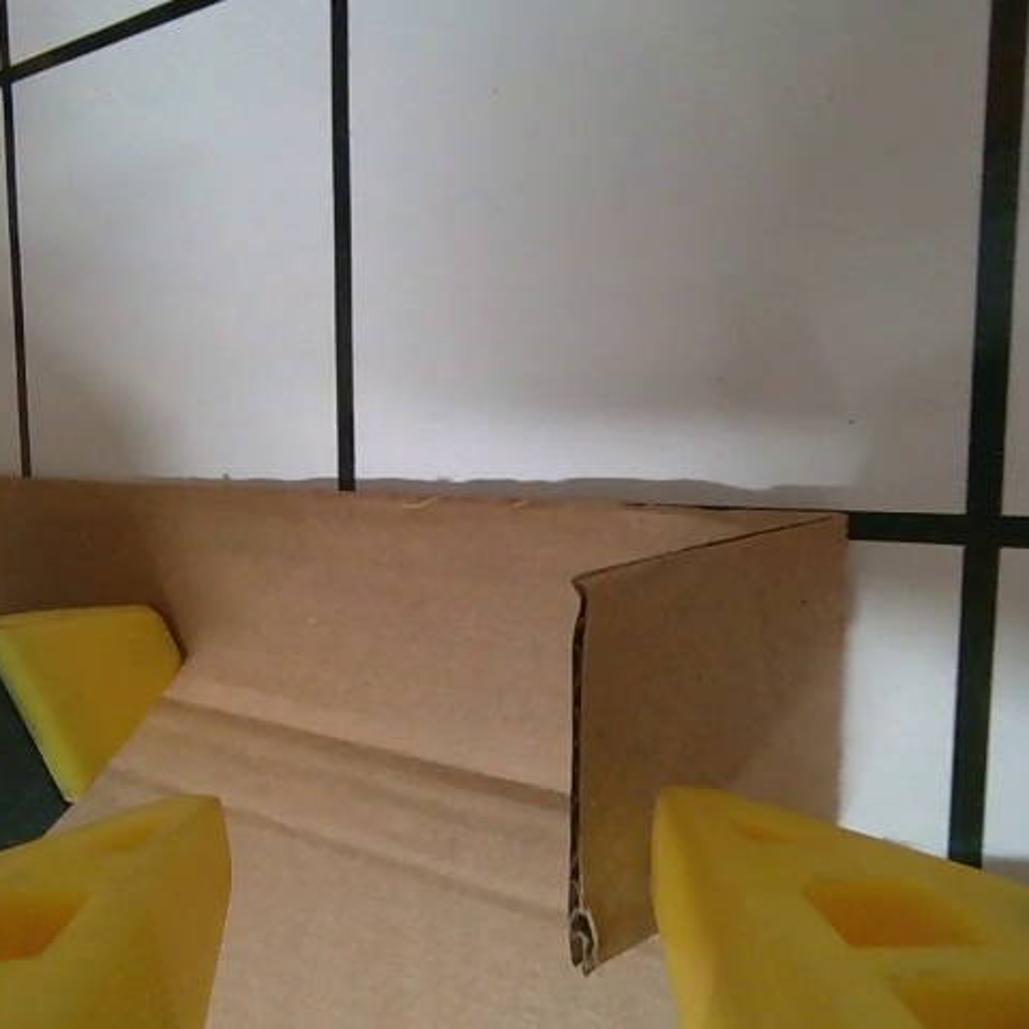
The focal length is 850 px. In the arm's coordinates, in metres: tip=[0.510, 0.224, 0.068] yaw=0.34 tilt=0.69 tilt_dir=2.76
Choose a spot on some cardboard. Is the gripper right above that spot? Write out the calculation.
Cardboard: pixel (393, 652)
Going straight down, the gripper lands at: (601, 729)
Offset right in the picture ≈ -0.039 m
Offset up in the picture ≈ 0.009 m
Picture right, in the arm's axes = (cos(yaw), sin(yaw)) = (cos(0.34), sin(0.34)) = (0.943, 0.333)
Picture up, in the arm's axes = (-sin(yaw), cos(yaw)) = (-0.333, 0.943)
Move = offset right · picture right + offset up · picture up = -0.039 · (0.943, 0.333) + 0.009 · (-0.333, 0.943) = (-0.040, -0.005) m
Goal = tip + move = (0.510, 0.224) + (-0.040, -0.005) = (0.470, 0.219) m
Distance to move = √((-0.040)² + (-0.005)²) = 0.040 m
Lined up (within 0.02 m)? 0.040 ≥ 0.02, so no
